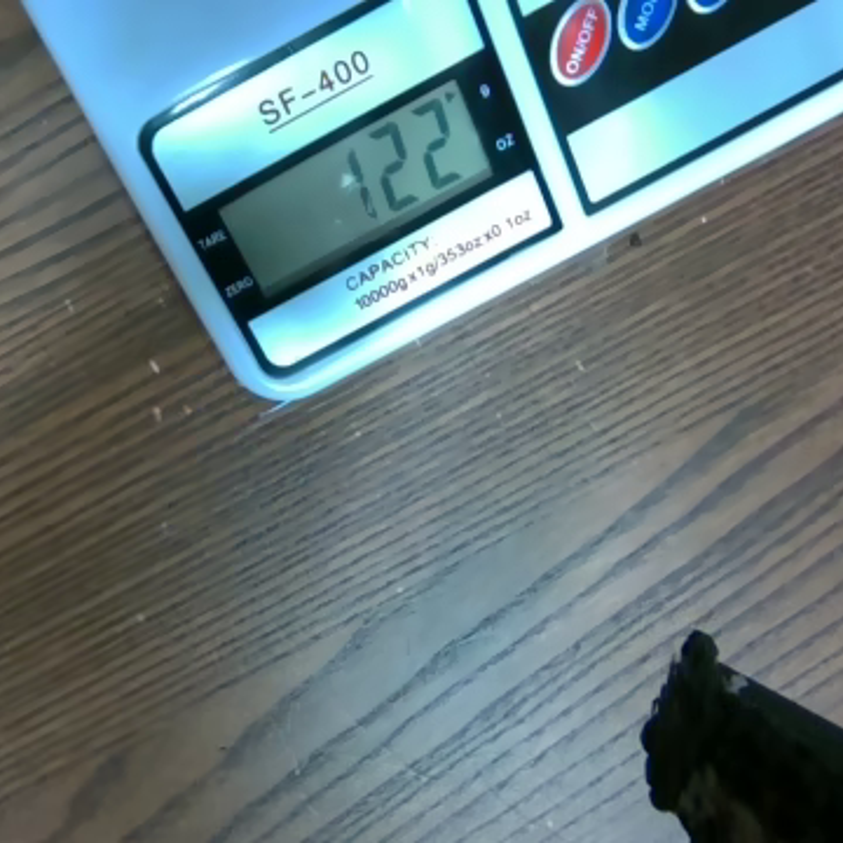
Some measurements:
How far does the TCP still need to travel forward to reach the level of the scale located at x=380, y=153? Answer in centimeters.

8.4 cm

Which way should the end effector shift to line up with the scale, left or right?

right

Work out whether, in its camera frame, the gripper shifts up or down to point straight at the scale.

up

